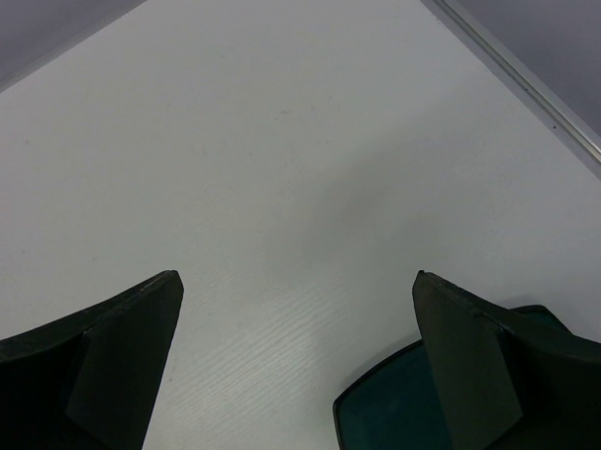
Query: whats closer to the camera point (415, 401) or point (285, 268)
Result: point (415, 401)
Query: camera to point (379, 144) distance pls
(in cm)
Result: 34.9
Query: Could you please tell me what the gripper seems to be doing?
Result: Hovering open over a surface
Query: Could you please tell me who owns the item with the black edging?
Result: I'm sorry, but the photo doesn't show who owns it.
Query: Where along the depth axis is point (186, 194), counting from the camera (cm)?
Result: 37.0
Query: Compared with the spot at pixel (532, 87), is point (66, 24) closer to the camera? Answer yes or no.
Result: No.
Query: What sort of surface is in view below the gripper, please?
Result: A plain, pale grey surface
